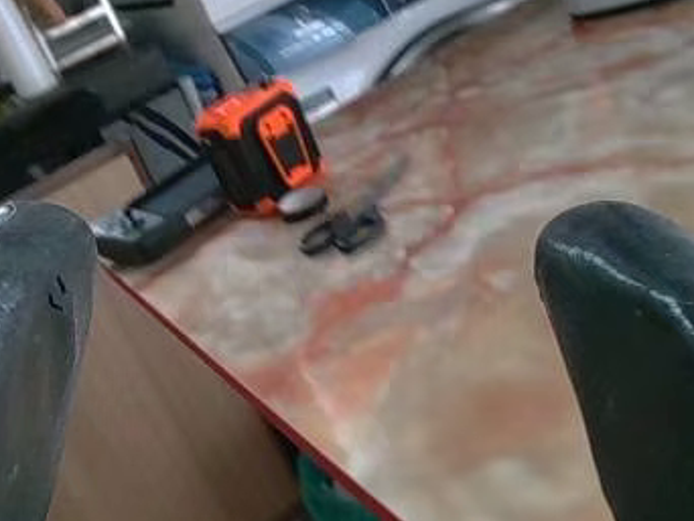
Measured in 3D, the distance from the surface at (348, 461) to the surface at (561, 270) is 29.6 cm.
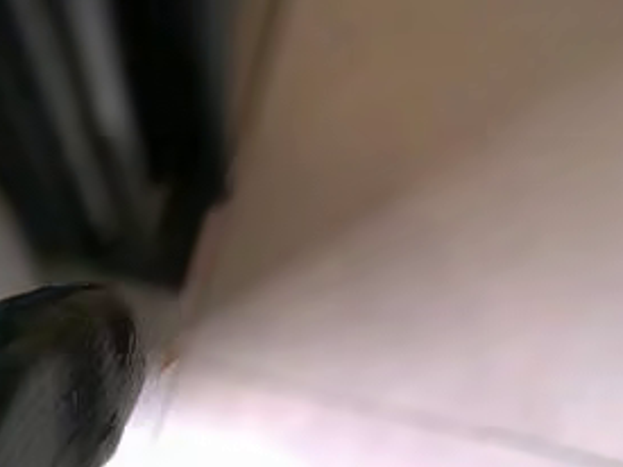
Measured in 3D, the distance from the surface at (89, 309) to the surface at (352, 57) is 78.9 cm.
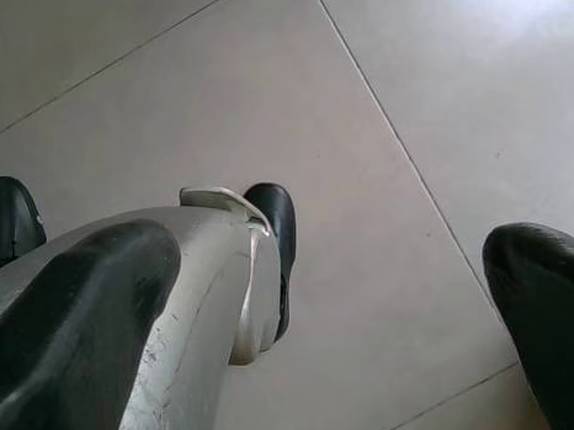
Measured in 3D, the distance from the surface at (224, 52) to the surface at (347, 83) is 16.0 cm.
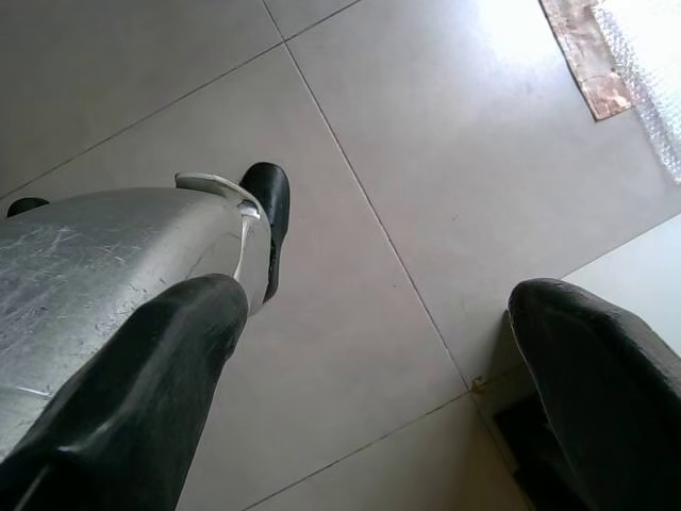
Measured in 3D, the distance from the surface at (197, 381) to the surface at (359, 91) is 60.8 cm.
